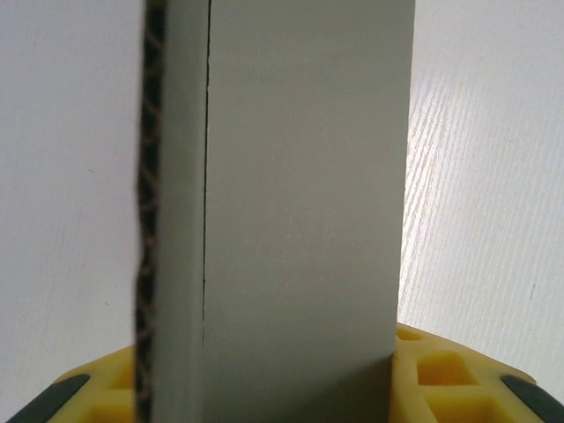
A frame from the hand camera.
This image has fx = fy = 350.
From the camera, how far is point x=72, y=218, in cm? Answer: 16 cm
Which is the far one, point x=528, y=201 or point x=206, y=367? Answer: point x=528, y=201
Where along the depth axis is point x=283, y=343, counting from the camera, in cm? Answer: 7 cm
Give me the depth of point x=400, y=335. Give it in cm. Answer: 8 cm
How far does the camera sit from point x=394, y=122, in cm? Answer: 7 cm
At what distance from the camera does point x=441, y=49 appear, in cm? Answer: 17 cm
